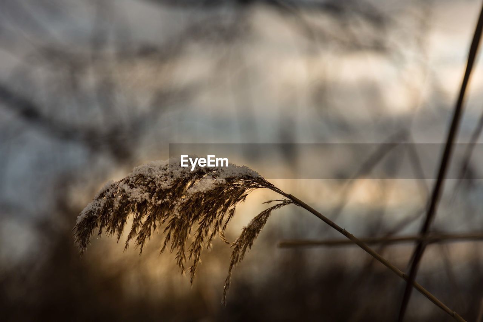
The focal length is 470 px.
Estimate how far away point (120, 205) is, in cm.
50.6
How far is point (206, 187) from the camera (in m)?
0.495
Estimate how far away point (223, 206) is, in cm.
51.5
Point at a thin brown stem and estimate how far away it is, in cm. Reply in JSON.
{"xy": [377, 258], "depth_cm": 42.8}
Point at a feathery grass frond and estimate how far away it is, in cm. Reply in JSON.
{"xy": [195, 214], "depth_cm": 51.1}
